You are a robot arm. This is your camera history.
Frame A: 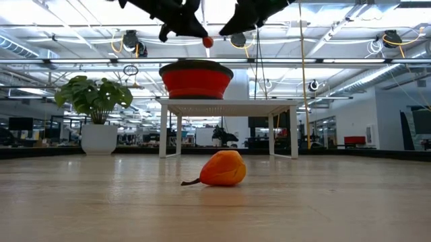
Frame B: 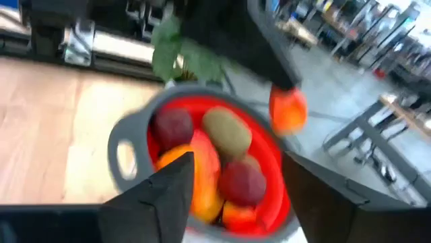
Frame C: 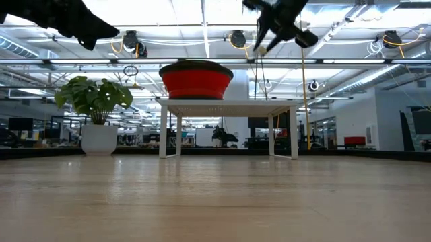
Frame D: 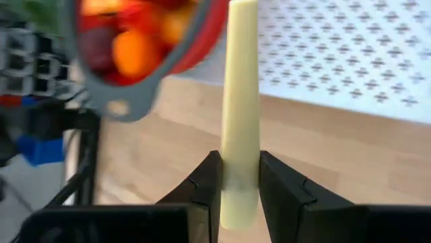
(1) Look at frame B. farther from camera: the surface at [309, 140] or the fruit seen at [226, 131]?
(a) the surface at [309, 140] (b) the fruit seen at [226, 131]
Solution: (a)
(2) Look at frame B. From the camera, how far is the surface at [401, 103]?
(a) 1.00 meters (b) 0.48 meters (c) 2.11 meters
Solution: (c)
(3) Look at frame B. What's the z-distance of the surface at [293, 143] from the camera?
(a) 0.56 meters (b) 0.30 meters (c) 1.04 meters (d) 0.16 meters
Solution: (b)
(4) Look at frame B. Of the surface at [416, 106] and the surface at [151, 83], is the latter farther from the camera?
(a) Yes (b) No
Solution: (b)
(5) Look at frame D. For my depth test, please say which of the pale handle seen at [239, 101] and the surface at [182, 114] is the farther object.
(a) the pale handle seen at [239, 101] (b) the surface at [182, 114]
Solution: (b)
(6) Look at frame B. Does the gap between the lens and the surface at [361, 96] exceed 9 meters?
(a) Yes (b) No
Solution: (b)
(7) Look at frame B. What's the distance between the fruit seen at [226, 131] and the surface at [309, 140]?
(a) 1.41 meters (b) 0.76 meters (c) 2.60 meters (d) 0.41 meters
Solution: (c)
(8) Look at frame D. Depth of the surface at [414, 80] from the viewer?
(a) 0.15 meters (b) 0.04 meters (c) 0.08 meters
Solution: (a)
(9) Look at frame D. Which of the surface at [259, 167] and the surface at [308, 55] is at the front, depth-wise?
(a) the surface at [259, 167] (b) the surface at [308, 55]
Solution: (a)
